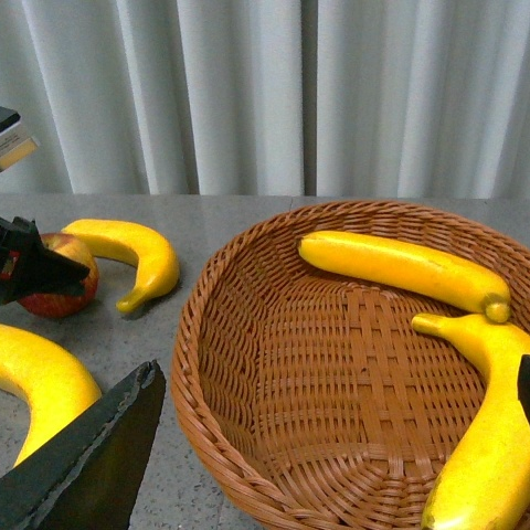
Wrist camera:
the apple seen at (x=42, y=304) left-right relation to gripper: Left.
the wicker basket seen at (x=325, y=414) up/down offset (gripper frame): 14.9 cm down.
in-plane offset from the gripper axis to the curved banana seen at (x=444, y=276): 11.3 cm to the right, 11.0 cm down.
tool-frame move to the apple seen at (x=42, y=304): 21.9 cm to the left, 13.9 cm down, 22.7 cm forward.
